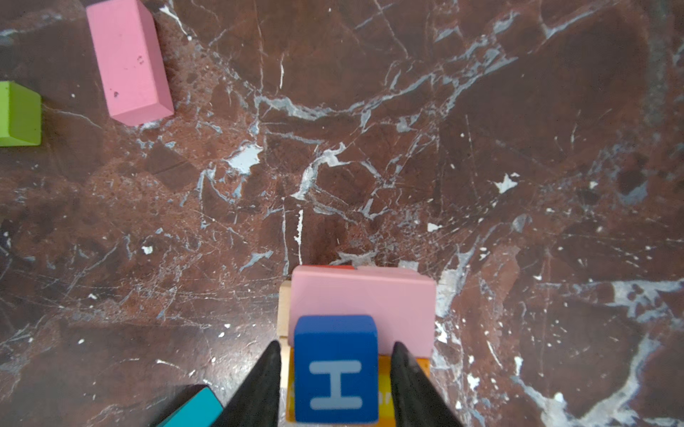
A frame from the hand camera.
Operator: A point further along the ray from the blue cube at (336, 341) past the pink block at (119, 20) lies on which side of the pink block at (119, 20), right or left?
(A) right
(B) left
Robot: (B) left
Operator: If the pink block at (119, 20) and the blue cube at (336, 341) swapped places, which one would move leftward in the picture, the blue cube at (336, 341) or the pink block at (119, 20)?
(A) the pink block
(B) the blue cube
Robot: (B) the blue cube
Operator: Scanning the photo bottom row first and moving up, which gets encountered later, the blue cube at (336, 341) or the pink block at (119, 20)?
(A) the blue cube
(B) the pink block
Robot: (B) the pink block
